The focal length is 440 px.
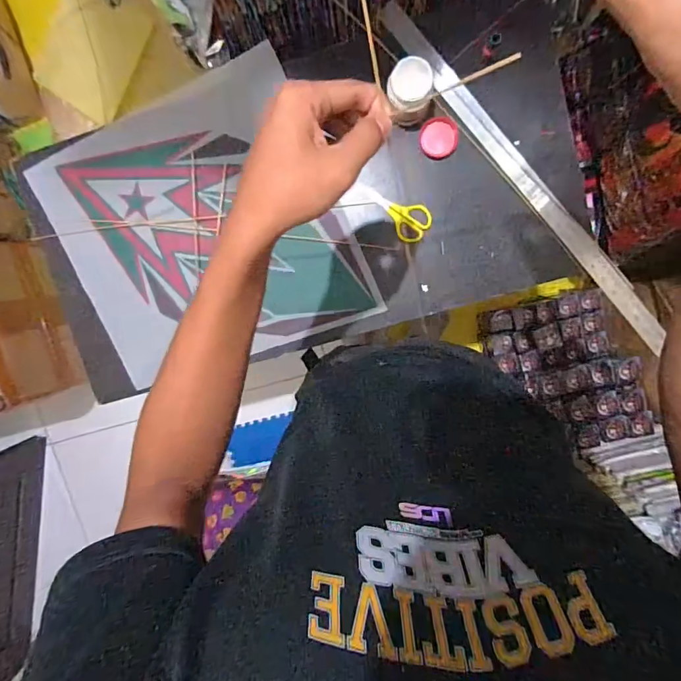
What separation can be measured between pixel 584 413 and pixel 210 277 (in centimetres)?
108.8

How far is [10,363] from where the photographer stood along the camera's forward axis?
42.78 inches

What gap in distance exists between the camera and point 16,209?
1.346 meters

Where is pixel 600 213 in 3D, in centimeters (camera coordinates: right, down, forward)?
(55.1, -26.9, 93.4)

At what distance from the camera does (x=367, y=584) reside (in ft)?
0.698

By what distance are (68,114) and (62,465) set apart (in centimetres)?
117.7

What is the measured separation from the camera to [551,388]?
112.3 centimetres

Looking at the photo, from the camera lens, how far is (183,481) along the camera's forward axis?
1.126 feet

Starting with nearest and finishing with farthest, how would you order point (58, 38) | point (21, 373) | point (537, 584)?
point (537, 584)
point (21, 373)
point (58, 38)

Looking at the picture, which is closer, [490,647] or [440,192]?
[490,647]

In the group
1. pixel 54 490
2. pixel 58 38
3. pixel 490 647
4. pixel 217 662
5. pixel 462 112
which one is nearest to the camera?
pixel 490 647

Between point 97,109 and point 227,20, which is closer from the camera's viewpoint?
point 227,20

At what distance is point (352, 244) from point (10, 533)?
5.349 ft

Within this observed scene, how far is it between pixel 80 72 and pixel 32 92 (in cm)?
22.5

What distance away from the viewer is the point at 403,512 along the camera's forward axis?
0.845ft

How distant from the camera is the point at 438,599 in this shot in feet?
0.693

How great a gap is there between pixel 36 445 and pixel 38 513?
24.3 cm

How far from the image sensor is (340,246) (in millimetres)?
651

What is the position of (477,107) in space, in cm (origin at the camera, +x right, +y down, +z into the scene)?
(19.0, -32.4, 61.3)

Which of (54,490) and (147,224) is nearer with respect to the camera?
(147,224)

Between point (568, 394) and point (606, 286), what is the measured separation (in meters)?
0.558

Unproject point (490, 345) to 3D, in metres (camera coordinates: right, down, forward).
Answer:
(0.428, 0.014, 1.259)

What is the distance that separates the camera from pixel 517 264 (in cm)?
63.7
